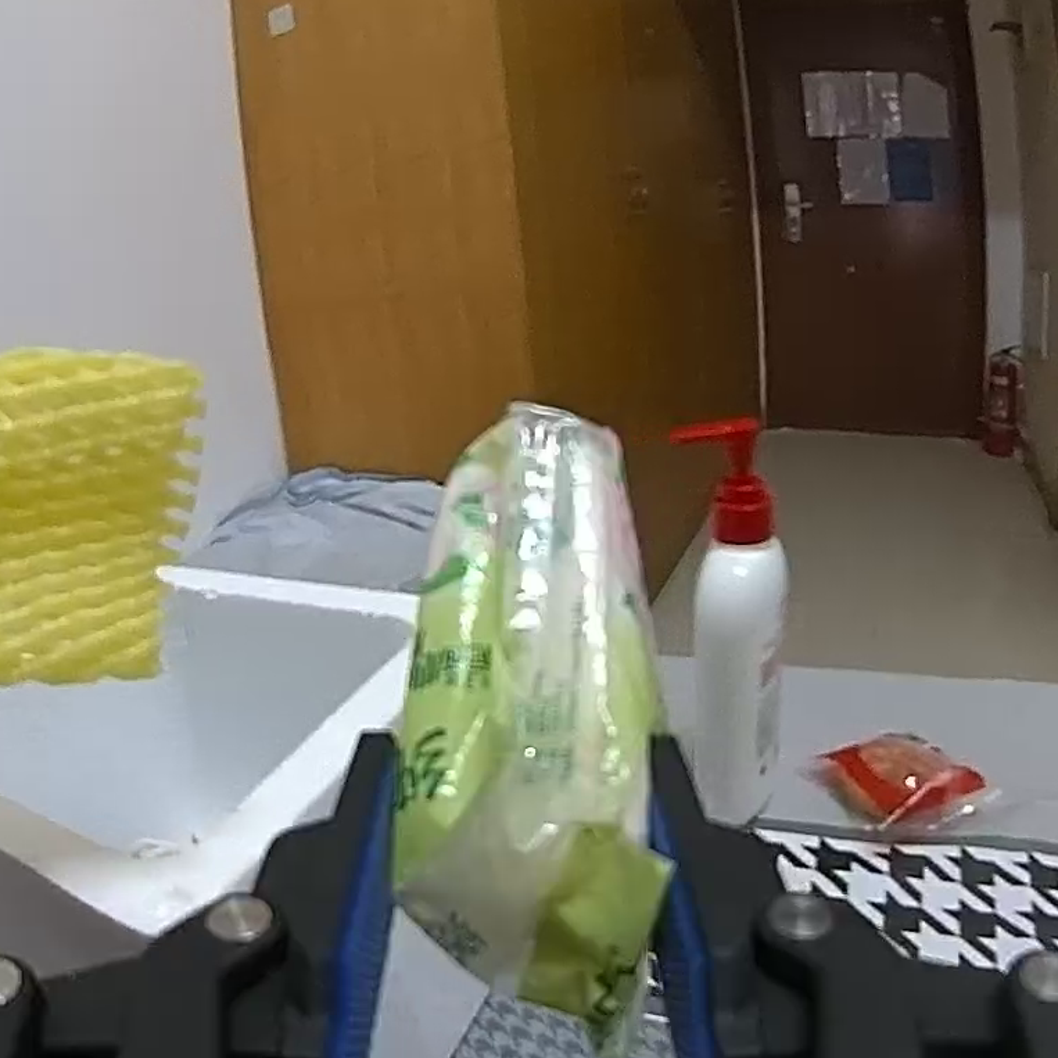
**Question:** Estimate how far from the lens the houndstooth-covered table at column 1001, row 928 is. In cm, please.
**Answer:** Close to 30.5 cm.

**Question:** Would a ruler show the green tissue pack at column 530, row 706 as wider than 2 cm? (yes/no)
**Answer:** yes

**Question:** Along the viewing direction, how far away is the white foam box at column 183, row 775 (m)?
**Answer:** Estimated at 0.369 m.

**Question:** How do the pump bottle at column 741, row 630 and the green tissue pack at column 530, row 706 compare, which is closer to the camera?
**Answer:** Should be the green tissue pack.

